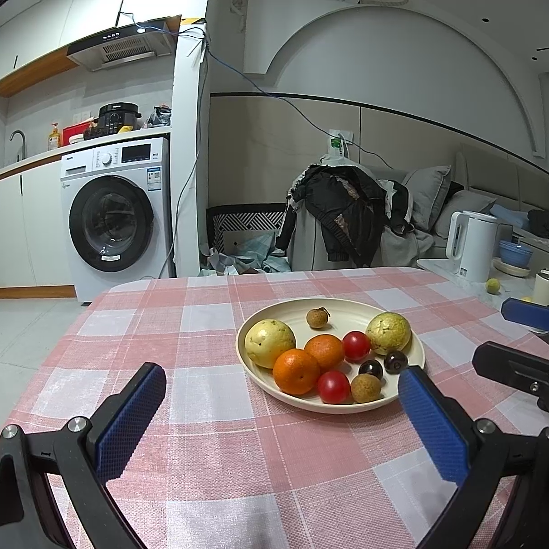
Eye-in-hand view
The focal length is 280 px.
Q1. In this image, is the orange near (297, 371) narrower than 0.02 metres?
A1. No

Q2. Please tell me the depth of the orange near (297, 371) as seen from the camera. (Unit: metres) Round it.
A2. 0.22 metres

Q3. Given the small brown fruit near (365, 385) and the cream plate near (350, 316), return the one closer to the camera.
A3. The small brown fruit

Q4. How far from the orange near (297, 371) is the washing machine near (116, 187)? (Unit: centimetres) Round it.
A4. 130 centimetres

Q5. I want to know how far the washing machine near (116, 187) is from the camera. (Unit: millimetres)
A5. 1100 millimetres

